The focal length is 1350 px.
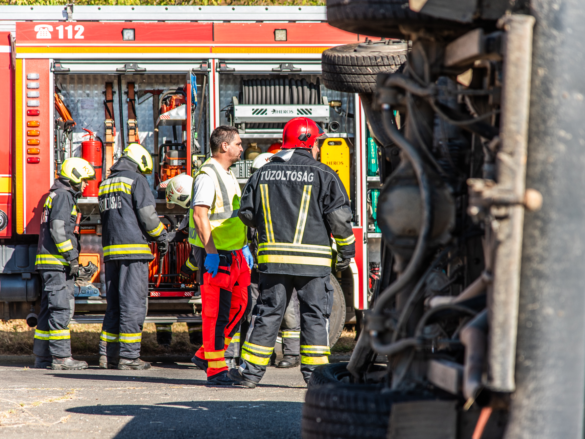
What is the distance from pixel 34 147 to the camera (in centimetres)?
1300

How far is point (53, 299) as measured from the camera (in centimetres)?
1202

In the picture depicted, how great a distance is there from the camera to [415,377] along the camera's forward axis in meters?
3.97

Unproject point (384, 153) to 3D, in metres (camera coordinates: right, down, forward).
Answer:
(0.38, -0.27, 5.53)

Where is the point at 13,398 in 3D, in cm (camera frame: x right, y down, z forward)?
(-179, 115, 864)

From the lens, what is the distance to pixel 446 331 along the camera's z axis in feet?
13.4

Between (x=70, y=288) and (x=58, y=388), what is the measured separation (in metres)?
2.85

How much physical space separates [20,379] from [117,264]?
1925 millimetres

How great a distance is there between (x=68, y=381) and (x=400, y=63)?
212 inches

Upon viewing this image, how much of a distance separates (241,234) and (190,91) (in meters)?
2.78

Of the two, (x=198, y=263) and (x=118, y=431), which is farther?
(x=198, y=263)

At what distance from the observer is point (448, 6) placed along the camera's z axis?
360 centimetres

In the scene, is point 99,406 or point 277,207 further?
point 277,207

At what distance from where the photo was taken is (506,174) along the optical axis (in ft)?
10.4

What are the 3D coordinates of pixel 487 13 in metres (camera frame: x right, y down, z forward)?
(0.51, -0.54, 3.54)

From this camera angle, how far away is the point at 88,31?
43.6ft

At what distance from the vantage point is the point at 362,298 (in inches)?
526

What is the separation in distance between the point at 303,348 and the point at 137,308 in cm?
268

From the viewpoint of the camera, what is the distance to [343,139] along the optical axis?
45.9 feet

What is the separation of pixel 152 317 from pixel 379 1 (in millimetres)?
9425

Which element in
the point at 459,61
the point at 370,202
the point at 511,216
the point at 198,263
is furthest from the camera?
the point at 370,202

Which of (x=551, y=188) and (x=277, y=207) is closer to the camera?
(x=551, y=188)

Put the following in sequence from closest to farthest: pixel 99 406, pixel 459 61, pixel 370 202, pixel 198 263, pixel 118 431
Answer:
pixel 459 61 < pixel 118 431 < pixel 99 406 < pixel 198 263 < pixel 370 202
